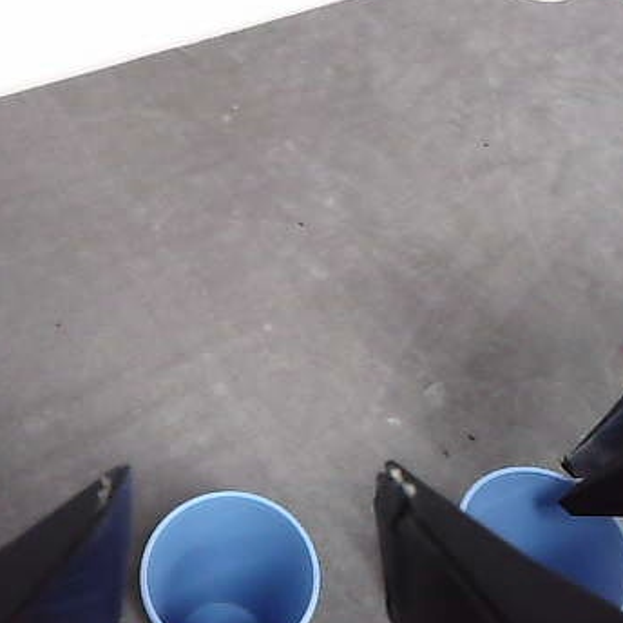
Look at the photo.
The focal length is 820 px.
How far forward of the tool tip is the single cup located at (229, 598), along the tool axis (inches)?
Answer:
11.0
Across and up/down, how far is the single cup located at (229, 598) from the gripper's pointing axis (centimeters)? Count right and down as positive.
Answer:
(-1.6, 24.6)
